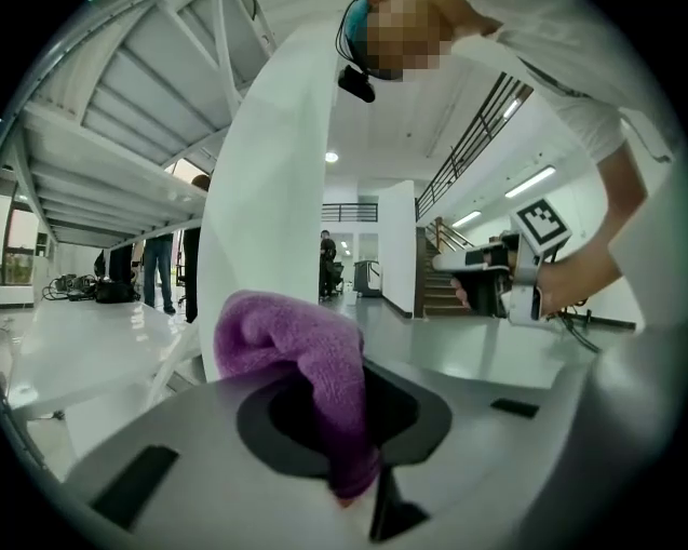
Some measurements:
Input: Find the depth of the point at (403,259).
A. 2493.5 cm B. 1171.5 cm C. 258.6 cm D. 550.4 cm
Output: C. 258.6 cm
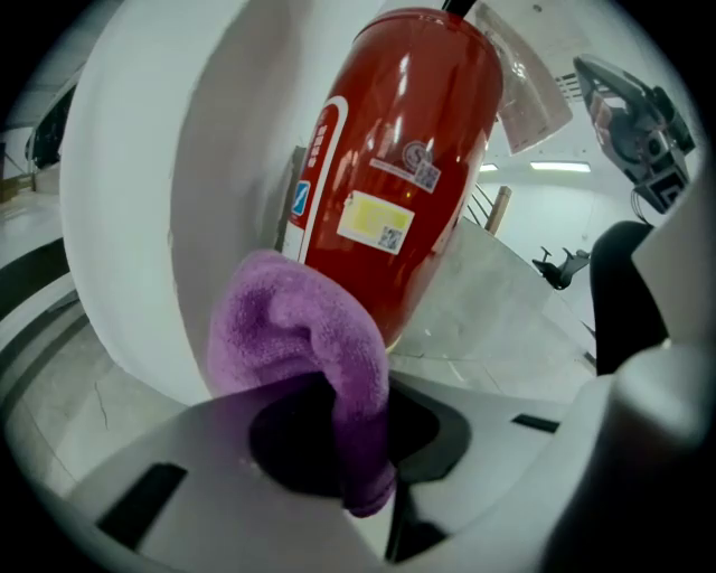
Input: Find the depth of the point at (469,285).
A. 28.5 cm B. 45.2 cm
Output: A. 28.5 cm
